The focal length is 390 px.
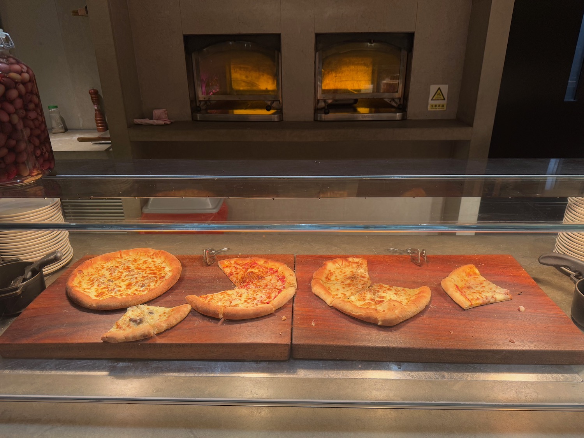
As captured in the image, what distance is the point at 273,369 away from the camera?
118cm

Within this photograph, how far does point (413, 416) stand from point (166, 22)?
4238 millimetres

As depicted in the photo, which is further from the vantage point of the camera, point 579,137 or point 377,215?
point 579,137

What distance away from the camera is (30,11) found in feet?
14.0

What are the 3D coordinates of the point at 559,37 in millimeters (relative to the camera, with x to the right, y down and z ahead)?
(2567, -1744, 3781)

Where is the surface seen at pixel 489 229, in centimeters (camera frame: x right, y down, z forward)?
(53, 3, 106)

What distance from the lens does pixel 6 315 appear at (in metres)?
1.35

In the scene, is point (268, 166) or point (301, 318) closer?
point (301, 318)

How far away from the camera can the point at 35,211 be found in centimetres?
116

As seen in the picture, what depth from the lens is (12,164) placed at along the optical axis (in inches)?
49.8

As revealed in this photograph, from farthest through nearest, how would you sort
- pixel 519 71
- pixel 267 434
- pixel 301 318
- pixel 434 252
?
pixel 519 71
pixel 434 252
pixel 301 318
pixel 267 434

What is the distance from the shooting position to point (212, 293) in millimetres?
1372

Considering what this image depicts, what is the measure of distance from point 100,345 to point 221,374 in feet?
1.23

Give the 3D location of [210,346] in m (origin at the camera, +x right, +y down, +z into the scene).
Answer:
(-0.24, 0.38, 1.18)

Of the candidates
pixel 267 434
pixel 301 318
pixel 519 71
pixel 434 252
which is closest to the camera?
pixel 267 434

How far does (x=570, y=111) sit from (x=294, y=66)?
2.87 meters

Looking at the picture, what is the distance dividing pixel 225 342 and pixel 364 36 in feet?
12.5

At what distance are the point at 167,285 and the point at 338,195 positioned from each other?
0.67 meters

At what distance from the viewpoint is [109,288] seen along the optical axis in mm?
1396

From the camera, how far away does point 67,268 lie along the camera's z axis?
1.50 m

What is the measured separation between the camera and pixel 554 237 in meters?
1.55

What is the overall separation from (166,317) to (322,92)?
3.50m

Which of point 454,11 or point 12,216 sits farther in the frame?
point 454,11
